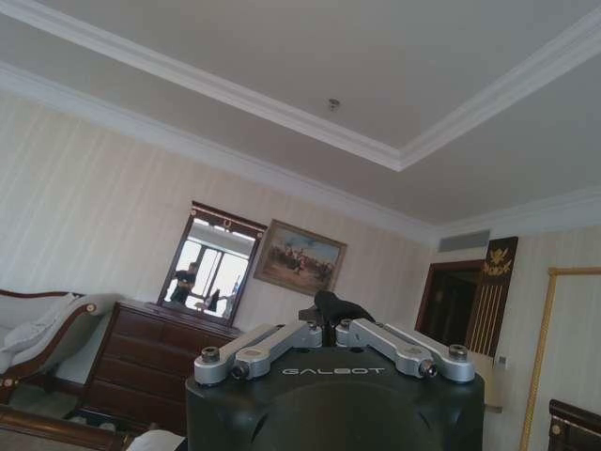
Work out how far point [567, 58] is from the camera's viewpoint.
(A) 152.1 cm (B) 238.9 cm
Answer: A
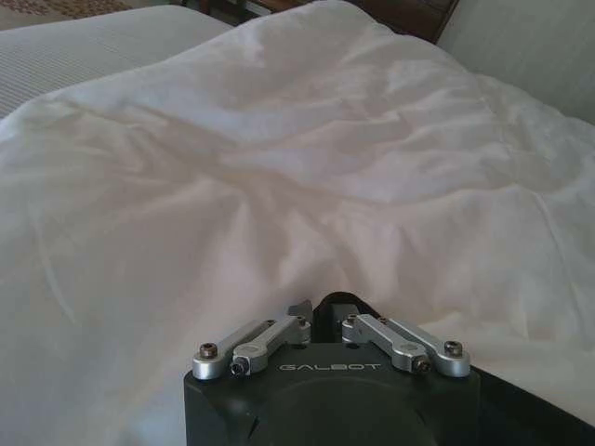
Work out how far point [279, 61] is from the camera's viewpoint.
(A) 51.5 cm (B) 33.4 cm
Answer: A
